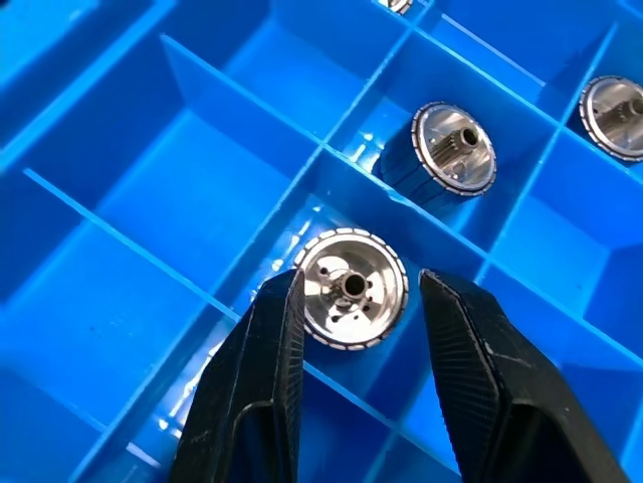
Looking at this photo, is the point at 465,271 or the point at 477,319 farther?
the point at 465,271

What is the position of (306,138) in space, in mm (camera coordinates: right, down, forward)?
(-4, -31, 117)

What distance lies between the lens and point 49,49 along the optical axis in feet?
0.282

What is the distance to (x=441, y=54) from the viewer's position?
12.8 cm

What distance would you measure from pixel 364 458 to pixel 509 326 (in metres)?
0.058

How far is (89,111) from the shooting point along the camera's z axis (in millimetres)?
101

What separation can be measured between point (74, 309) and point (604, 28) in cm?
20.3

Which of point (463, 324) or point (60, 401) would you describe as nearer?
point (463, 324)

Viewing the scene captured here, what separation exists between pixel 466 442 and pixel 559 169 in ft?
0.358

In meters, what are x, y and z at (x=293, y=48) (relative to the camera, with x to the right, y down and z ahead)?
(-0.010, -0.077, 0.155)

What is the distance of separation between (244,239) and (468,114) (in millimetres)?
88

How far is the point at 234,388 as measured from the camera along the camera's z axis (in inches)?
2.41

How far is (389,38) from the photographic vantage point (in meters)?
0.134

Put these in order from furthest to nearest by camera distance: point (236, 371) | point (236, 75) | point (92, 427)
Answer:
point (236, 75) → point (92, 427) → point (236, 371)

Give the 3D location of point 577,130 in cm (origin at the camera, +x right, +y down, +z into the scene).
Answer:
(9.5, -4.2, 14.5)

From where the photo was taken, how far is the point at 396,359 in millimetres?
126

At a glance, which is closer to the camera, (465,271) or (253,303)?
(253,303)

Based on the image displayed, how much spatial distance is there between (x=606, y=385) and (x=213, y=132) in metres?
0.153

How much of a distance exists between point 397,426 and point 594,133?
0.124m

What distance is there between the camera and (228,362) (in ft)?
0.217

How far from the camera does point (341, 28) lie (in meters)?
0.141

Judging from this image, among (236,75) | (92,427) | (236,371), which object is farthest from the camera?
(236,75)

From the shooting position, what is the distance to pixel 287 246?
138mm
